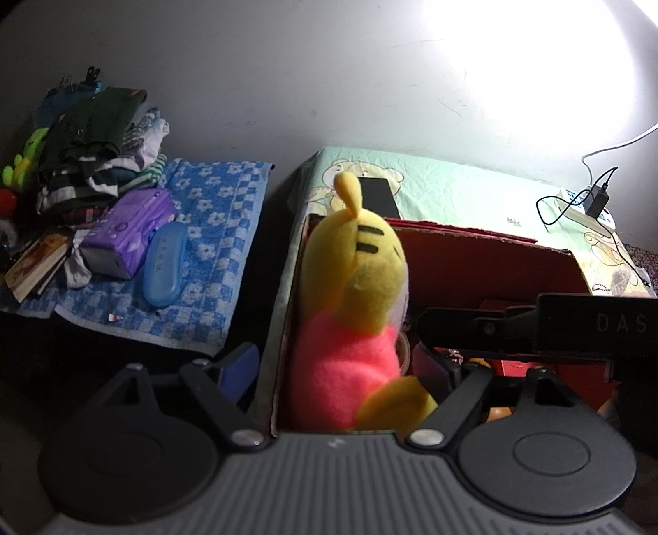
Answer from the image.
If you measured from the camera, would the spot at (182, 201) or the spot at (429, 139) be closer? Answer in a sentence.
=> The spot at (182, 201) is closer to the camera.
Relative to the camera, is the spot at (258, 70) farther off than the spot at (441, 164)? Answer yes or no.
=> No
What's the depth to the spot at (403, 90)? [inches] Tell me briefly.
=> About 21 inches.
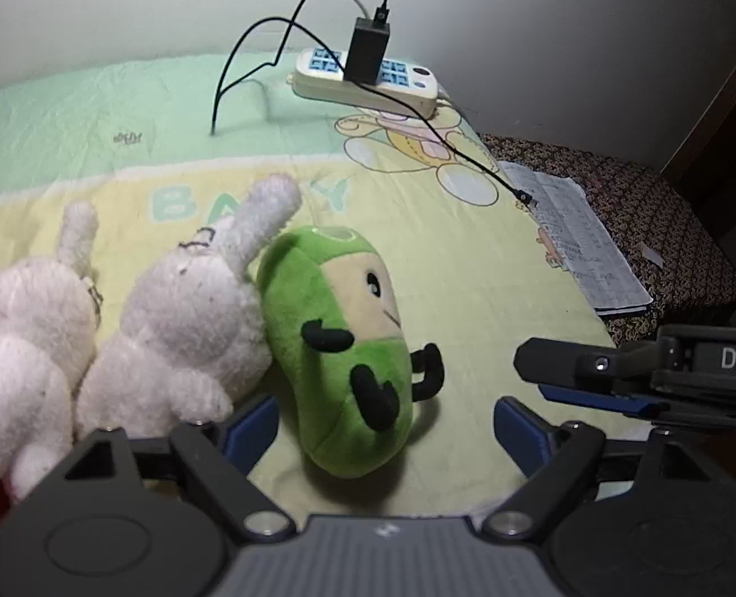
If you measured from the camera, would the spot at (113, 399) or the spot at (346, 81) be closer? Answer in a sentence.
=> The spot at (113, 399) is closer to the camera.
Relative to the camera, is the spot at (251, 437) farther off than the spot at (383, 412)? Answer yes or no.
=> No
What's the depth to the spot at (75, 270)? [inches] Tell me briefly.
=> About 7 inches.
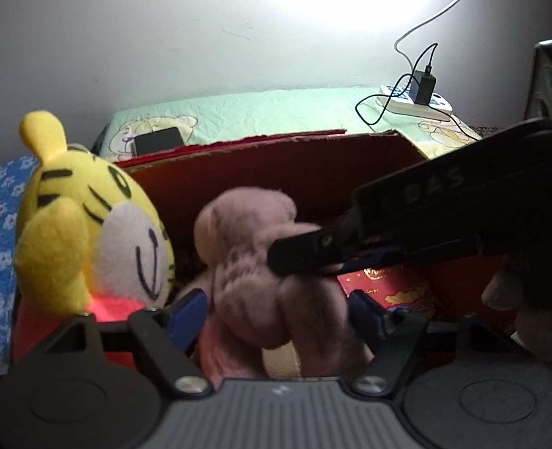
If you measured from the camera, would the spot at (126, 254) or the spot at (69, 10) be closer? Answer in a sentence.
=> The spot at (126, 254) is closer to the camera.
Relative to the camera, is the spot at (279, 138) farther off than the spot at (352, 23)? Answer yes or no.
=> No
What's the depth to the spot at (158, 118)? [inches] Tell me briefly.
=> About 20 inches.
